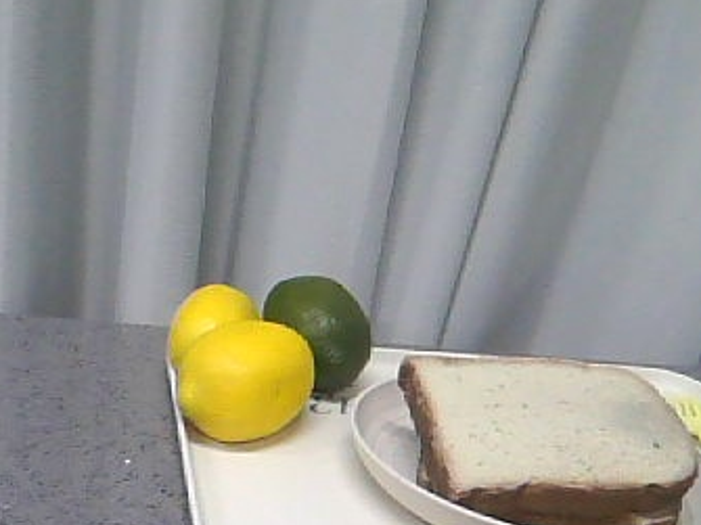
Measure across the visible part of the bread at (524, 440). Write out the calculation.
Real size ≈ 13.9 cm
Endpoints: (414, 425), (696, 465)
Size in pixels = √((696 - 414)² + (465 - 425)²) = 285 px
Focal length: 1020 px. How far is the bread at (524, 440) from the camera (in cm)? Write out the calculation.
Depth = focal length × real size / size in pixels = 1020 × 13.9 / 285 = 49.7 cm
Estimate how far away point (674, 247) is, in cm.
79.5
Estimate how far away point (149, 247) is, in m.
0.702
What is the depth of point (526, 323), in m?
0.824
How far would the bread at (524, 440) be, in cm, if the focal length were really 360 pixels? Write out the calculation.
Depth = focal length × real size / size in pixels = 360 × 13.9 / 285 = 17.6 cm
